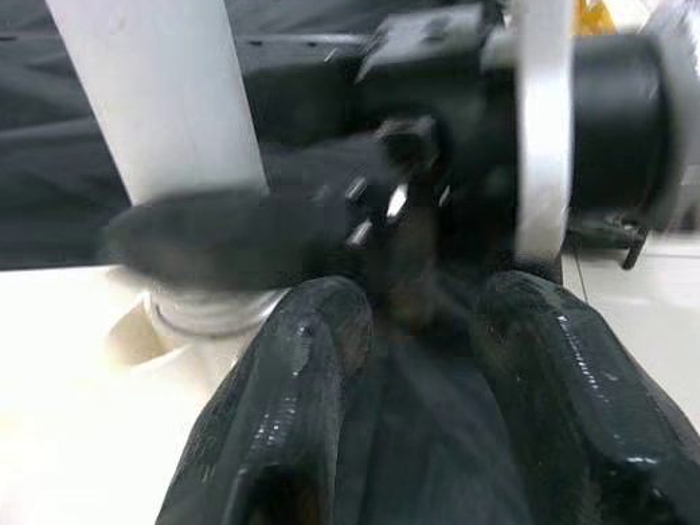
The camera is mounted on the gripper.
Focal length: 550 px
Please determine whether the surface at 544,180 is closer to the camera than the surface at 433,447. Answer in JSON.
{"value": true}
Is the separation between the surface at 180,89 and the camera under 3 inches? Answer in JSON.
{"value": false}
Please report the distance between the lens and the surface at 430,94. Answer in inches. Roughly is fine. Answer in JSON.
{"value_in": 5}
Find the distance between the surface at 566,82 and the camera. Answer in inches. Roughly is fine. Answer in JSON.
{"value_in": 4}
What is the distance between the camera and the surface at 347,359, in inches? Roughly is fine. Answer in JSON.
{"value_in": 3}
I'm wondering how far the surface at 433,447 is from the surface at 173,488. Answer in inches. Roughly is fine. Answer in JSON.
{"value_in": 5}
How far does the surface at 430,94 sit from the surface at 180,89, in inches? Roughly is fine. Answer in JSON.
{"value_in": 2}
